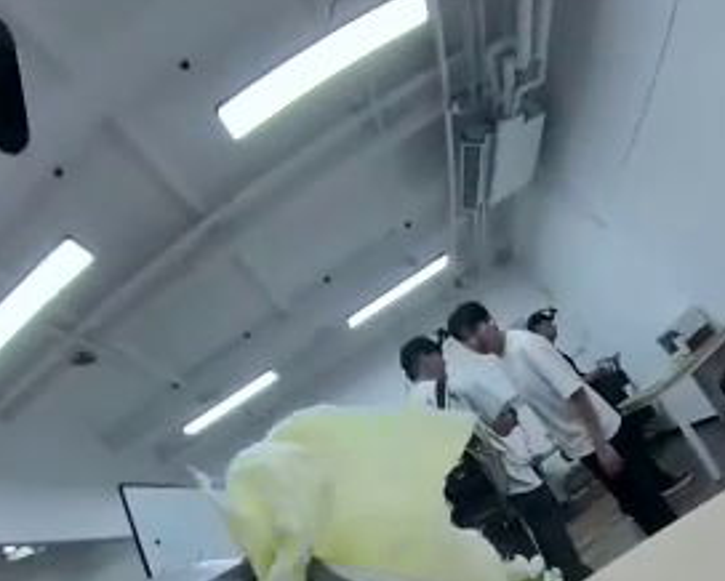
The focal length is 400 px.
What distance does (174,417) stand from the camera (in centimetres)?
485.3

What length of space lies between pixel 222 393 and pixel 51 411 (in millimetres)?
2156

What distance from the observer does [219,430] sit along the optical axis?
5203 millimetres

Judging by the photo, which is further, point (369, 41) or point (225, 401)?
point (225, 401)

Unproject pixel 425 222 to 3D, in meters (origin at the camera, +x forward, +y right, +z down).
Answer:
(4.809, 0.732, -0.792)

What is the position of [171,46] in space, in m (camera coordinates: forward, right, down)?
(2.267, -1.134, -1.613)

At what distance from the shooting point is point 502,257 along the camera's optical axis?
5.72 meters

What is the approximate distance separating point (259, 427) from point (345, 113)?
4.02 m

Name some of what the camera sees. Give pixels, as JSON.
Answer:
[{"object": "pale yellow-green cloth", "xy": [337, 505]}]

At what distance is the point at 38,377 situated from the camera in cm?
299.0

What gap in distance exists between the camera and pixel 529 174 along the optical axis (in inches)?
162.12

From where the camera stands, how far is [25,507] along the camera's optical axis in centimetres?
271.4

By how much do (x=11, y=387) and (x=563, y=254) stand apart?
6.08m

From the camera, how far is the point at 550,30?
9.840ft

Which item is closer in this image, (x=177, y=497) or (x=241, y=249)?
(x=177, y=497)

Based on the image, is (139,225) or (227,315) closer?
(139,225)

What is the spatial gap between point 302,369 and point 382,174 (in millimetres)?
2764

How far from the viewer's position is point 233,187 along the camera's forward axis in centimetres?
324.3
